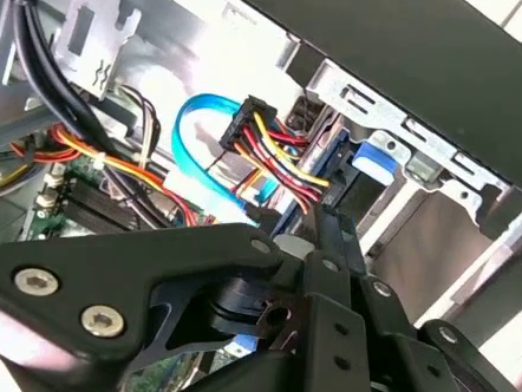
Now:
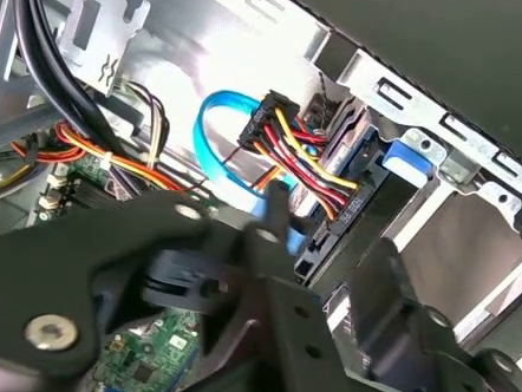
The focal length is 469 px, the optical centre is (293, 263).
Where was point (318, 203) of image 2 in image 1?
[294, 201]
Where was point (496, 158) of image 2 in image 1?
[454, 158]
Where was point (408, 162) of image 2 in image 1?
[375, 162]
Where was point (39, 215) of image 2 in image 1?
[37, 213]
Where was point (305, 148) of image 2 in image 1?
[286, 148]
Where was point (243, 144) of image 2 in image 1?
[224, 145]
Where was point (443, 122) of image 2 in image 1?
[404, 125]
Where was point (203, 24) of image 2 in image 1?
[193, 30]
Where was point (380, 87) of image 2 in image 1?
[346, 94]
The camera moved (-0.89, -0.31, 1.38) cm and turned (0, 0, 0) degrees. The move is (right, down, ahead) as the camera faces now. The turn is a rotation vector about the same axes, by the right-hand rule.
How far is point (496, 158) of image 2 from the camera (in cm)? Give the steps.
Same point in image 1: (454, 158)
Lens distortion: small
With the camera's turn undone = (454, 158) rotated by (0, 0, 0) degrees = (454, 158)
Parallax in x = 454 − 496 = -42 px
Pixels from centre = 454 − 293 = 161 px
Depth = (focal length × move right − pixels from centre × move ahead) / parallax = (469 × (-0.89) − 161 × 1.38) / (-42) = (-417.41 − 222.18) / (-42) = -639.59 / (-42) = 15.2 cm
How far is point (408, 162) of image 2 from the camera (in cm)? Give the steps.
Same point in image 1: (375, 162)
Lens distortion: small
With the camera's turn undone = (375, 162) rotated by (0, 0, 0) degrees = (375, 162)
Parallax in x = 375 − 408 = -33 px
Pixels from centre = 375 − 293 = 82 px
Depth = (focal length × move right − pixels from centre × move ahead) / parallax = (469 × (-0.89) − 82 × 1.38) / (-33) = (-417.41 − 113.16) / (-33) = -530.57 / (-33) = 16.1 cm
